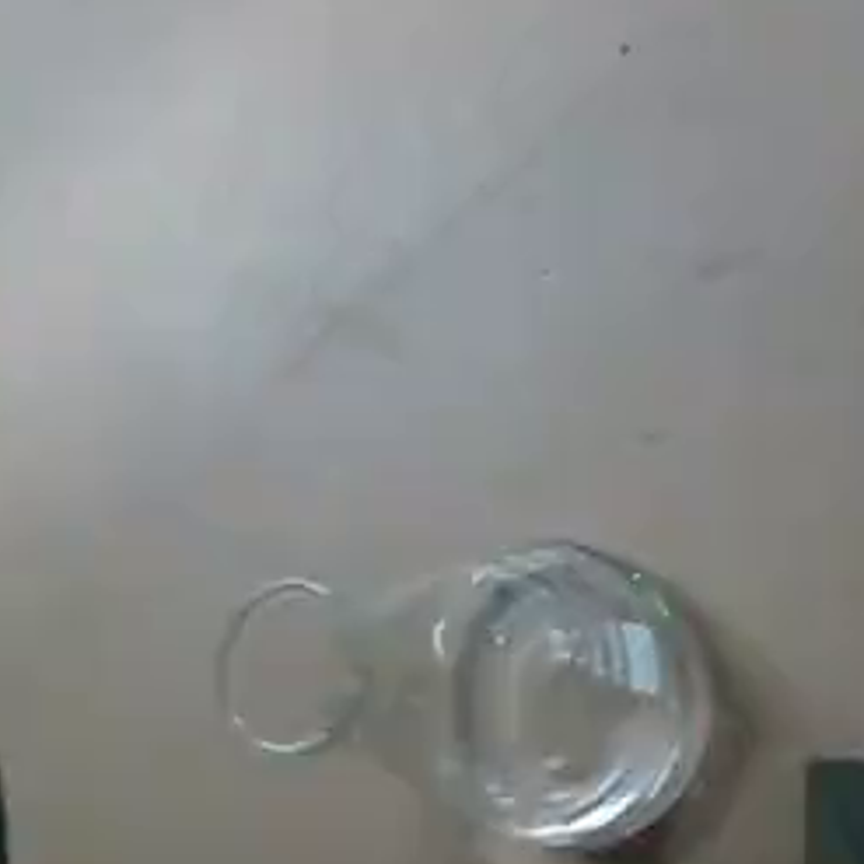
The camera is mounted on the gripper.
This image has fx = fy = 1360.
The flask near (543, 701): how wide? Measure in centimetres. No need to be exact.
8
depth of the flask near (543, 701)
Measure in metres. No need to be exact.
0.40
